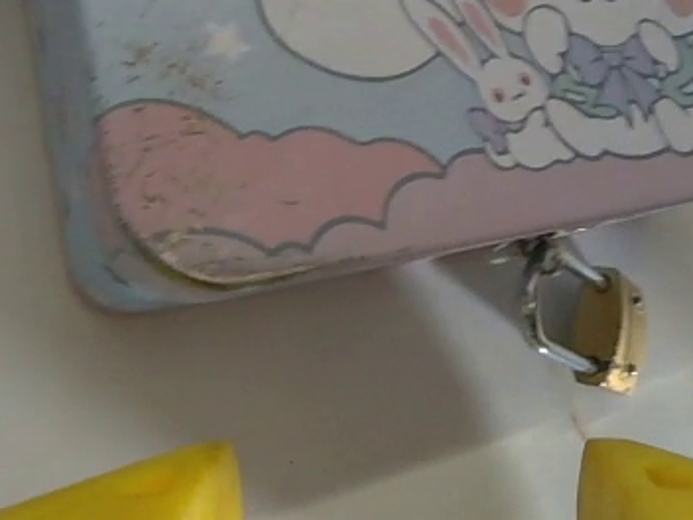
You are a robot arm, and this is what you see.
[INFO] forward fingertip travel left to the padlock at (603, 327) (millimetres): 92
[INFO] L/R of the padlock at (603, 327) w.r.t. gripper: right
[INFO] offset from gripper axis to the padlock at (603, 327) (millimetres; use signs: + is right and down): 50, 43
